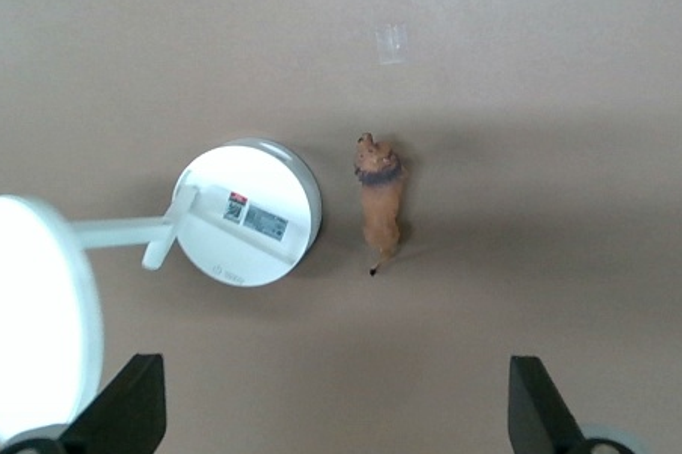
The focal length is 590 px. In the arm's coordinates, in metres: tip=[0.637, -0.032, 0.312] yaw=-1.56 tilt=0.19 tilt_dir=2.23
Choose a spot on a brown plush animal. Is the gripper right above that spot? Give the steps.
Brown plush animal: at (379, 171)
Where the gripper would land: (421, 147)
Gap right in the image: about -0.023 m
Gap up in the image: about -0.002 m
Image right, in the arm's axes = (cos(yaw), sin(yaw)) = (cos(-1.56), sin(-1.56)) = (0.011, -1.000)
Image up, in the arm's axes = (-sin(yaw), cos(yaw)) = (1.000, 0.011)
Move = gap right * image right + gap up * image up = -0.023 * (0.011, -1.000) + (-0.002) * (1.000, 0.011) = (-0.002, 0.023) m
Goal = tip + move = (0.637, -0.032) + (-0.002, 0.023) = (0.635, -0.009) m
Length of the move = sqrt((-0.002)^2 + 0.023^2) = 0.023 m
Lined up (within 0.02 m)? 0.023 >= 0.02, so no
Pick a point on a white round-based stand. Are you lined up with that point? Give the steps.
White round-based stand: at (20, 300)
Where the gripper would land: (421, 147)
Gap right in the image: about -0.166 m
Gap up in the image: about -0.024 m
Image right, in the arm's axes = (cos(yaw), sin(yaw)) = (cos(-1.56), sin(-1.56)) = (0.011, -1.000)
Image up, in the arm's axes = (-sin(yaw), cos(yaw)) = (1.000, 0.011)
Move = gap right * image right + gap up * image up = -0.166 * (0.011, -1.000) + (-0.024) * (1.000, 0.011) = (-0.026, 0.166) m
Goal = tip + move = (0.637, -0.032) + (-0.026, 0.166) = (0.611, 0.134) m
Length of the move = sqrt((-0.026)^2 + 0.166^2) = 0.168 m
Lined up (within 0.02 m)? 0.168 >= 0.02, so no
